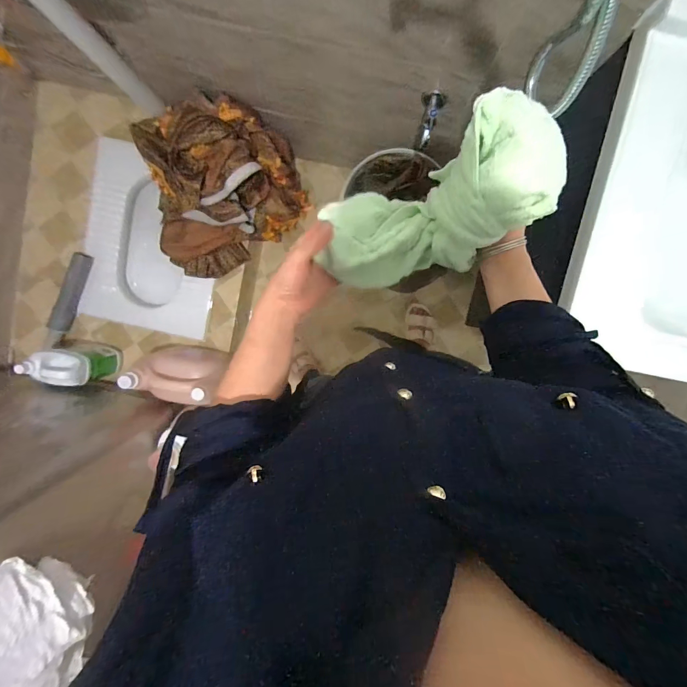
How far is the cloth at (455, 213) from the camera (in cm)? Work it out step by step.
Edges: (335, 278), (557, 122)
Actual size ≈ 30.4 cm
Apparent size = √((557 − 335)² + (278 − 122)²) = 271 px
Focal length ≈ 350 px
Distance = focal length × actual size / apparent size = 350 × 30.4 / 271 = 39.3 cm
